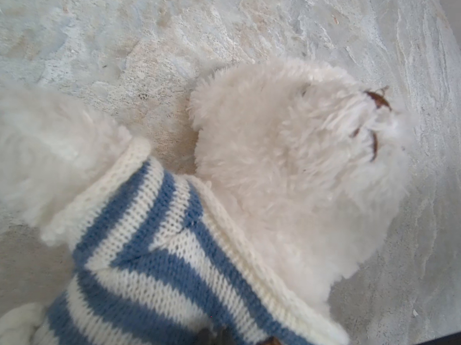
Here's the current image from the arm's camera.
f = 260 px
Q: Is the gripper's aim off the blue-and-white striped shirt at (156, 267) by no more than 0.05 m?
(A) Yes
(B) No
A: (A) Yes
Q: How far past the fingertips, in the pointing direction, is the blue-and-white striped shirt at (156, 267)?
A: 0.006 m
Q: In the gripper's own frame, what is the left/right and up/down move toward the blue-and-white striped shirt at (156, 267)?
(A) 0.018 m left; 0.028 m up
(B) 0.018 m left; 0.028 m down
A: (A) 0.018 m left; 0.028 m up
